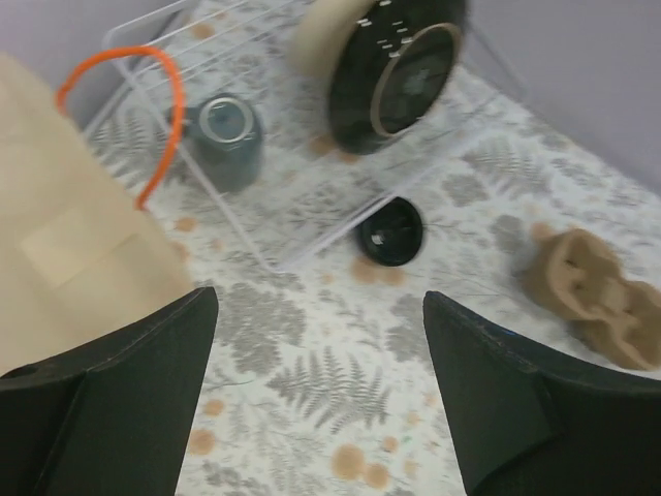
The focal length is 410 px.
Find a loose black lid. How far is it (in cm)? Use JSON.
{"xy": [391, 228], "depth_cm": 53.5}
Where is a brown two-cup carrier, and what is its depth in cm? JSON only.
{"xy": [594, 299], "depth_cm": 53.0}
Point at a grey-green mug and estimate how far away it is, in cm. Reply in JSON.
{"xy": [229, 140], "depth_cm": 39.5}
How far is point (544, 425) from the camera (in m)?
0.068
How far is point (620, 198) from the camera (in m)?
0.655
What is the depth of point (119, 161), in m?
0.500
